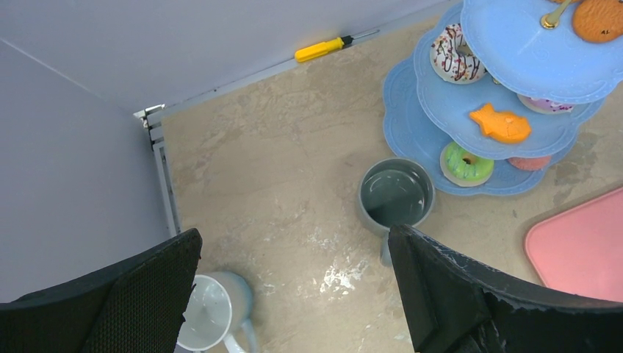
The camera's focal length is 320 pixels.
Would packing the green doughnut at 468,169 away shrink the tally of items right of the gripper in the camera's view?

Yes

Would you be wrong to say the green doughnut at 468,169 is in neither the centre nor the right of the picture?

Yes

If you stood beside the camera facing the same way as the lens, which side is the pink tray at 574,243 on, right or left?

Right

